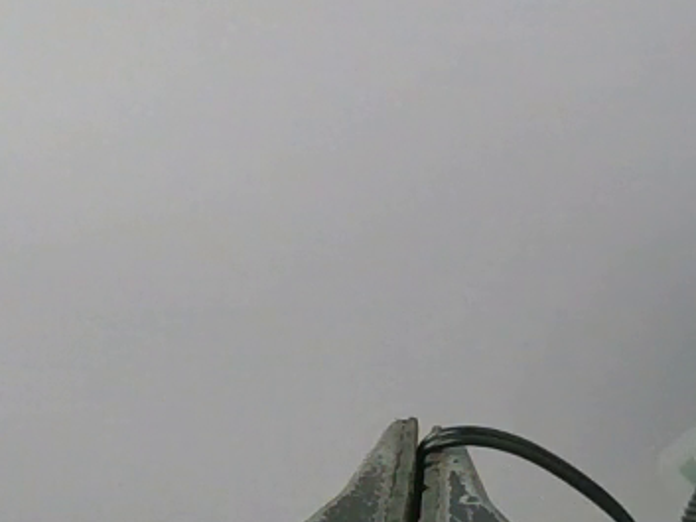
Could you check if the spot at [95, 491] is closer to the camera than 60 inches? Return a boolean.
true
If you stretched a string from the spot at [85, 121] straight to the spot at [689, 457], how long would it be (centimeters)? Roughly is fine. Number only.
47
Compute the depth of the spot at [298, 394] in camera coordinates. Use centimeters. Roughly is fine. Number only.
67
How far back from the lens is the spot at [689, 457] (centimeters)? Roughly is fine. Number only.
57
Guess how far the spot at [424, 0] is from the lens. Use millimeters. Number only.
610
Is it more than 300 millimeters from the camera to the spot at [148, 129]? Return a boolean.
true
